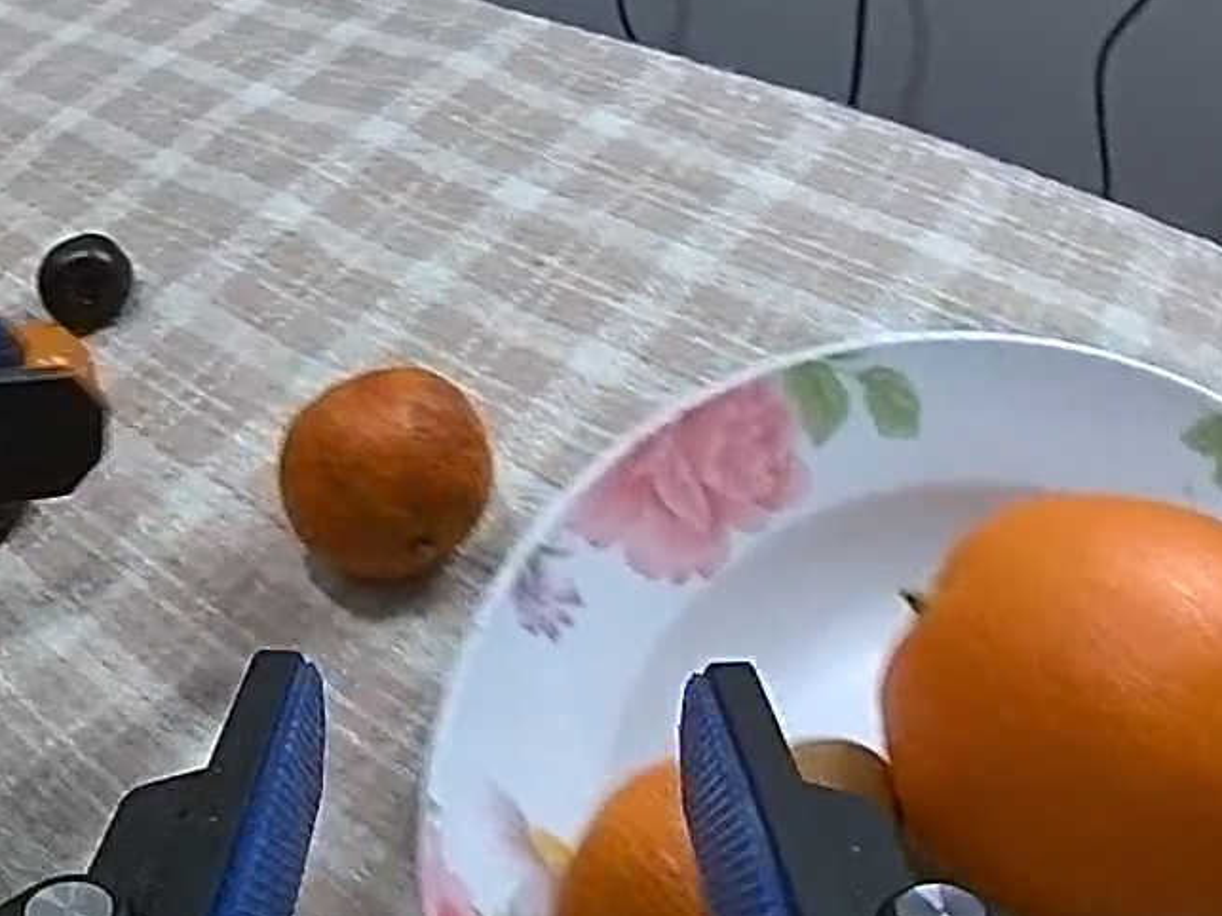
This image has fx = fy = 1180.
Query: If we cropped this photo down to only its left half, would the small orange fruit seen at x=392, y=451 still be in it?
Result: yes
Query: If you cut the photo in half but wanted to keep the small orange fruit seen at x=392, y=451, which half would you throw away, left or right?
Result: right
